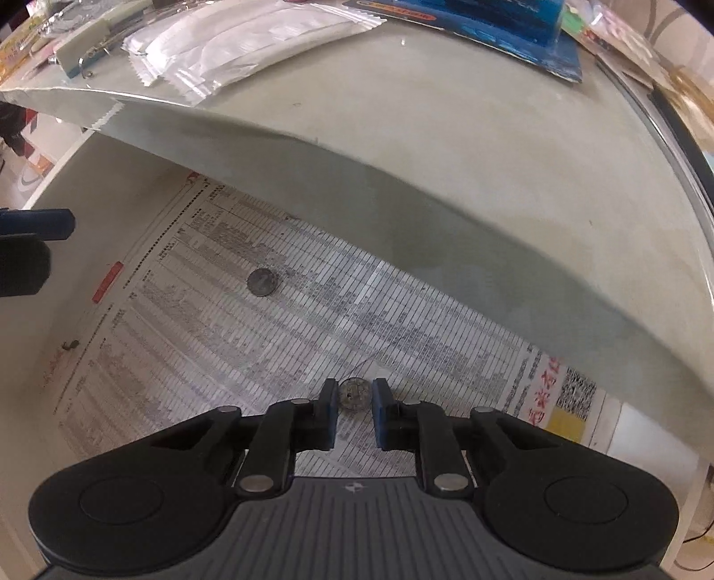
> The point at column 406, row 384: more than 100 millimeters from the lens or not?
Yes.
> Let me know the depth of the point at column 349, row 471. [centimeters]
14.8 centimeters.
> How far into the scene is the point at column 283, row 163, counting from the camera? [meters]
About 0.064 meters from the camera.
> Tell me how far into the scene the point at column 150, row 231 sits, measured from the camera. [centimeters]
Somewhere near 20.0 centimeters.
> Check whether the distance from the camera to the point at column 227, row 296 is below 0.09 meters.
No.
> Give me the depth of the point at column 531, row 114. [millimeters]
Around 62 millimeters.
